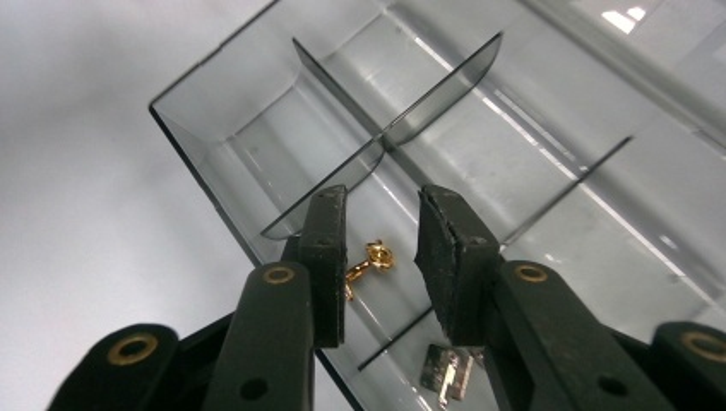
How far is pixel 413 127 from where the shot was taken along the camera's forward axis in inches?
5.97

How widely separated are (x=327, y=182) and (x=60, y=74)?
18.9 centimetres

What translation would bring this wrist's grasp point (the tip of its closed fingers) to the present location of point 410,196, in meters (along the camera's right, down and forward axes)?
(0.011, -0.010, 0.042)

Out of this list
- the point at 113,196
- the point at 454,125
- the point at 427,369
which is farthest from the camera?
the point at 113,196

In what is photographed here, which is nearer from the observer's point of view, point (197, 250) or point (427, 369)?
point (427, 369)

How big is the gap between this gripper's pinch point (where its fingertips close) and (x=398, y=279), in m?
0.042

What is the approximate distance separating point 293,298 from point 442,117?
0.397 ft

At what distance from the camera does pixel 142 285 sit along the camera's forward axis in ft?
0.562

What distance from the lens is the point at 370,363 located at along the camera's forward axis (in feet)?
0.466

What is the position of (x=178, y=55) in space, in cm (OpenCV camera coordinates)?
(-9.9, -8.1, 19.9)

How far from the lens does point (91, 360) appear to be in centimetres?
5.3

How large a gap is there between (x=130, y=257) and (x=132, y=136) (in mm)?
64

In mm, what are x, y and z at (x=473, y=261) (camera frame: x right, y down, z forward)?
(21, 10, 69)

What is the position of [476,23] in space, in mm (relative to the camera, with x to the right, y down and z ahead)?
(50, -79, 162)

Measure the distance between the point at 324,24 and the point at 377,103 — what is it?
2.15 inches

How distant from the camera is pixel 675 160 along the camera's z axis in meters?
0.139

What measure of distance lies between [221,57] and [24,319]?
0.162 metres

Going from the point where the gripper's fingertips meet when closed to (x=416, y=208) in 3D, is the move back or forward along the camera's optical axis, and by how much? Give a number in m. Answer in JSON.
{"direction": "forward", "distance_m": 0.040}

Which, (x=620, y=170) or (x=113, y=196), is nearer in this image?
(x=620, y=170)

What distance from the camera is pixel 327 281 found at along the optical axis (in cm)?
7.3

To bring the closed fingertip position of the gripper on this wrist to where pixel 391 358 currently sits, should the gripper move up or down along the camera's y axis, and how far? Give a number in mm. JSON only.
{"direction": "down", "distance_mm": 52}

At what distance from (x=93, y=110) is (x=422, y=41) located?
0.179 m

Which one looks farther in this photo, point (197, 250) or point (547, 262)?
point (197, 250)

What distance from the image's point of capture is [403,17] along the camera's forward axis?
17.5 cm

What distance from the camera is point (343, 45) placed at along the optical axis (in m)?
0.178

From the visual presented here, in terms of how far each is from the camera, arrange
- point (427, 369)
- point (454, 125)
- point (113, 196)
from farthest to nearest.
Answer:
point (113, 196) > point (454, 125) > point (427, 369)

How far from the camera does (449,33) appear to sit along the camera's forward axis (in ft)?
0.551
